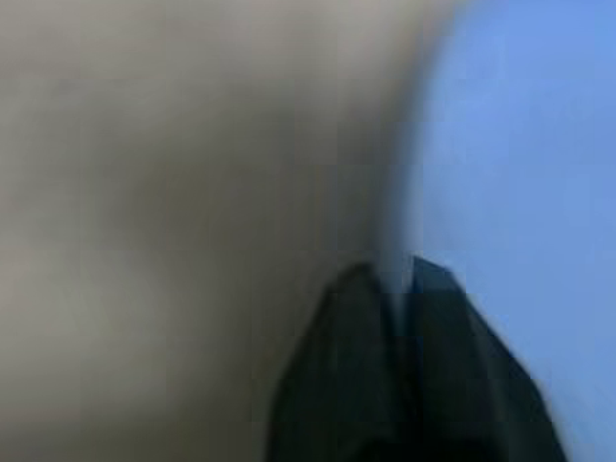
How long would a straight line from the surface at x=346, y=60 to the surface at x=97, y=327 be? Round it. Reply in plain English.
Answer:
Best guess: 9 cm.
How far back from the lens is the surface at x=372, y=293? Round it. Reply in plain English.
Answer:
Close to 8 cm.
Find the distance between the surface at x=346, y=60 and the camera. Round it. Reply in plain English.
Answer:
That's 14 cm.
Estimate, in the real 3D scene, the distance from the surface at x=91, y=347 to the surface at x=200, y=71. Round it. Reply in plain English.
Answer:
I get 6 cm.
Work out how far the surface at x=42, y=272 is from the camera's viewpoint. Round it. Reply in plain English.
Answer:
The surface at x=42, y=272 sits about 10 cm away.
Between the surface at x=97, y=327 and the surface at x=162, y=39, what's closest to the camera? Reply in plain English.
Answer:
the surface at x=97, y=327
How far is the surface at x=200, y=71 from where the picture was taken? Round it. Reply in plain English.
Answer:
That's 12 cm.
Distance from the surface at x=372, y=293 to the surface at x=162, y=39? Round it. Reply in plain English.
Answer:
About 8 cm.
